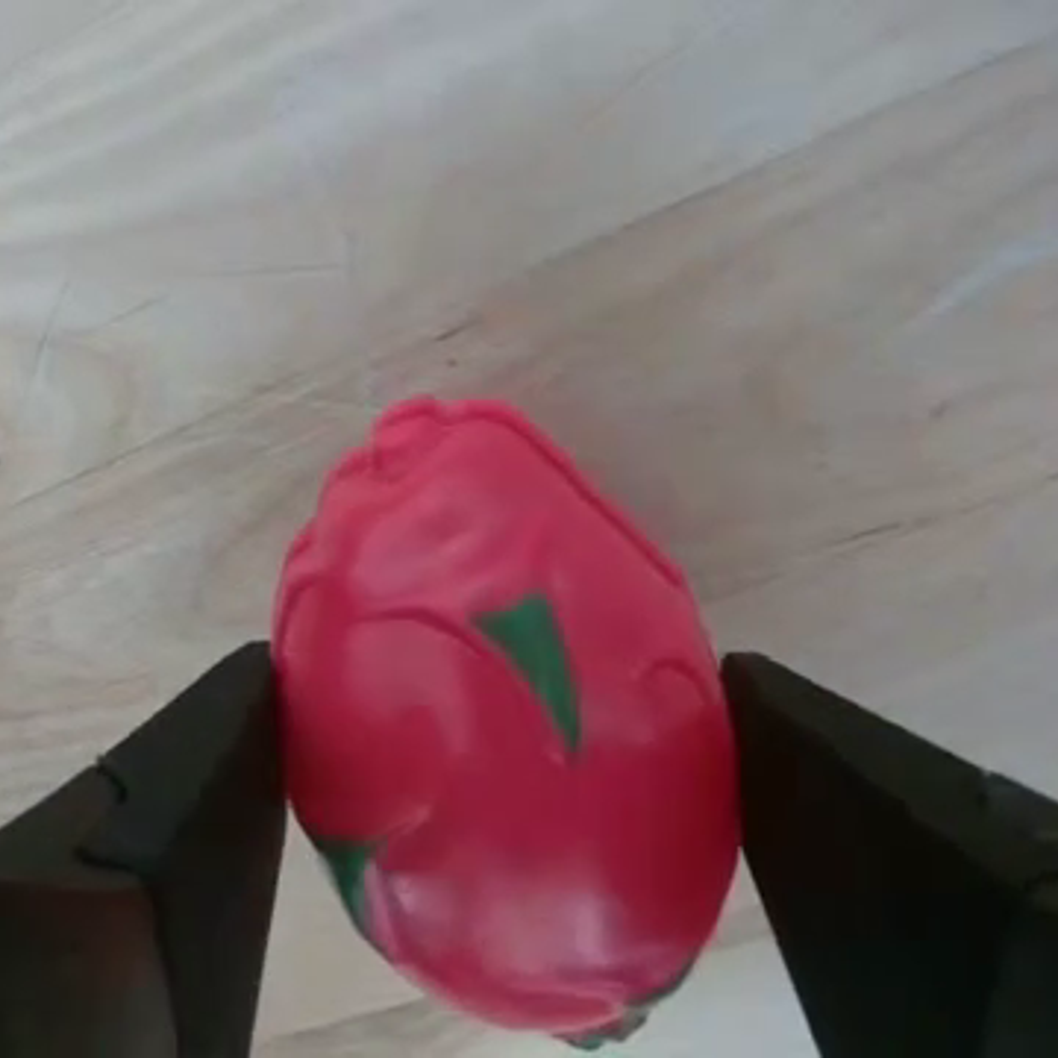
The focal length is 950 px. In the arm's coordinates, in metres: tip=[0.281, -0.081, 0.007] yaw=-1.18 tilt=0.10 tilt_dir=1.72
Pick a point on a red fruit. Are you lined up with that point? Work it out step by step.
Red fruit: at (509, 747)
Going straight down, the gripper lands at: (530, 704)
Error right in the image ≈ -0.002 m
Error up in the image ≈ 0.009 m (measured parallel to the ground, though from here the point appears below the landing spot)
Image right, in the arm's axes = (cos(yaw), sin(yaw)) = (cos(-1.18), sin(-1.18)) = (0.381, -0.925)
Image up, in the arm's axes = (-sin(yaw), cos(yaw)) = (0.925, 0.381)
Move = error right * image right + error up * image up = -0.002 * (0.381, -0.925) + 0.009 * (0.925, 0.381) = (0.008, 0.005) m
New position = tip + move = (0.281, -0.081) + (0.008, 0.005) = (0.289, -0.076) m
Distance to move = sqrt(0.008^2 + 0.005^2) = 0.009 m
Lined up (within 0.02 m)? 0.009 < 0.02, so yes
